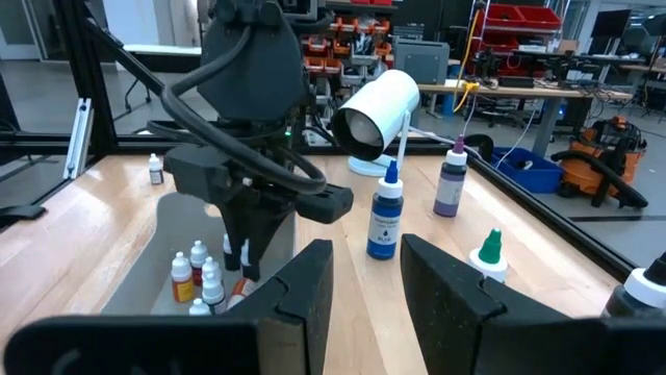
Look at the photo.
Q: Is the separation between the white lamp and the tool tip below 60 cm?
A: Yes
Q: For the bottle at x=387, y=198, what's the left/right correction for the gripper (centimetres)? Digits only. Use signs: + is right.
A: 4.4
Q: Does the TCP fall short of the bottle at x=387, y=198 after 50 cm along its heading?
A: No
